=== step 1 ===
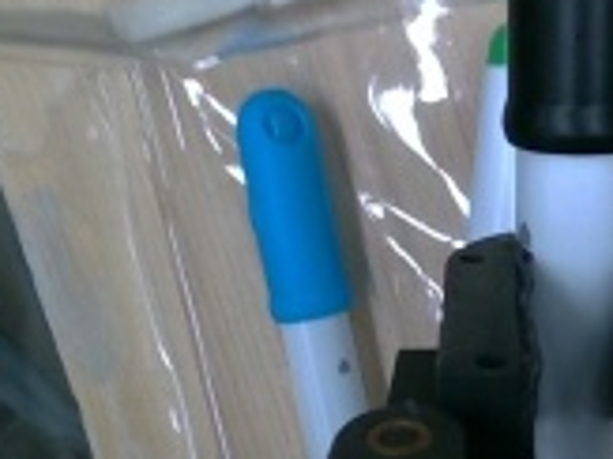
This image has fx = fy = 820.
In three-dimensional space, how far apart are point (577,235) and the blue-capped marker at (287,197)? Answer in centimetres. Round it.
8

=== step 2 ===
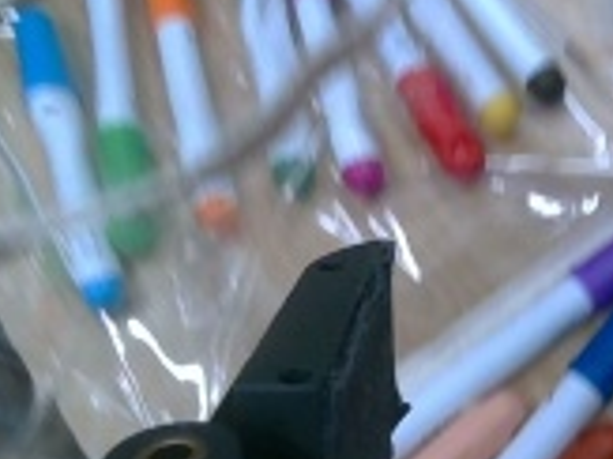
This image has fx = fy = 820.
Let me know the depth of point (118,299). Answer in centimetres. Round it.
30

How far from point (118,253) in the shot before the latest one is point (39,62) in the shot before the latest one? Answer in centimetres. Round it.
5

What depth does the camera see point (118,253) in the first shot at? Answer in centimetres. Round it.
20

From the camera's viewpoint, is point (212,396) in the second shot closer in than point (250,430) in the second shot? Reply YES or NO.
NO

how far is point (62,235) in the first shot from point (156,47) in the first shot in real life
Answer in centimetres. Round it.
5

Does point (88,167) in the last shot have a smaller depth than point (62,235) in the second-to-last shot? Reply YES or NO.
NO

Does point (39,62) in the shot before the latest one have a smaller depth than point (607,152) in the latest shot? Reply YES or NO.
YES

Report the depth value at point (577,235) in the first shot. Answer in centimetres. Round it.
10

